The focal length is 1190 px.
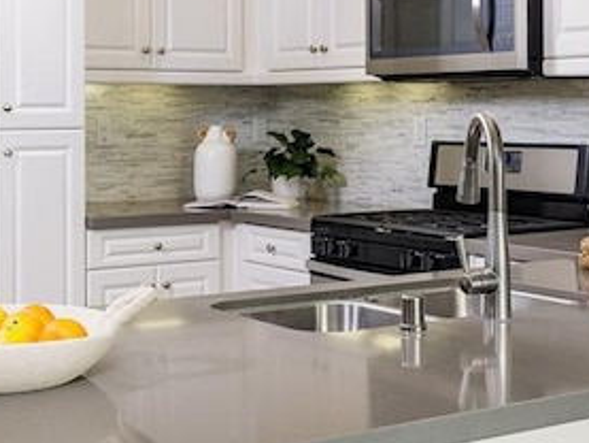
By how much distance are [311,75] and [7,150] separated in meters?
1.19

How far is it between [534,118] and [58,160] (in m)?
1.60

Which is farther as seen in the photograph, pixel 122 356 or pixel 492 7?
pixel 492 7

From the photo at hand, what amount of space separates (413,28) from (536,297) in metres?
1.73

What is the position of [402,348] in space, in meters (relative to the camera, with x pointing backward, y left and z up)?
(-1.79, -0.16, -0.19)

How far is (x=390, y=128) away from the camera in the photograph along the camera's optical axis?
180 inches

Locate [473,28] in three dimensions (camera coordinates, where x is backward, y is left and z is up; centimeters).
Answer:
(-363, -54, 58)

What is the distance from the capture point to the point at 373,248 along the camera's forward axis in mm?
3680

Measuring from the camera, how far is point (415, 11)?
12.7 feet

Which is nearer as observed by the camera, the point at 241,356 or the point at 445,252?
the point at 241,356

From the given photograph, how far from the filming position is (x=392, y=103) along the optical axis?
4.57m

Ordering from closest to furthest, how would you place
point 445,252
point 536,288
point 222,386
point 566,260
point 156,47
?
point 222,386 → point 536,288 → point 566,260 → point 445,252 → point 156,47

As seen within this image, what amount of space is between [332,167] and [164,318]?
9.54 feet

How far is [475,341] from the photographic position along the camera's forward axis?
184 cm

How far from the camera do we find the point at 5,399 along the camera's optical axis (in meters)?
1.46

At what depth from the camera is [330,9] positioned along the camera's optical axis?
4329mm

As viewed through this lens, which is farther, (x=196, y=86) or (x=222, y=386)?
(x=196, y=86)

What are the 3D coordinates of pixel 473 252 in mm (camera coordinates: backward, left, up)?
(-3156, -463, -78)

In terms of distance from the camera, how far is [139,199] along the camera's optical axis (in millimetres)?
4776

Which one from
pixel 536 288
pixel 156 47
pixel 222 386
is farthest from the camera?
pixel 156 47

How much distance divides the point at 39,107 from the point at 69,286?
0.62 metres

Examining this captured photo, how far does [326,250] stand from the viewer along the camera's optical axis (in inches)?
154

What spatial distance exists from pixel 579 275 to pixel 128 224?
2.03 metres
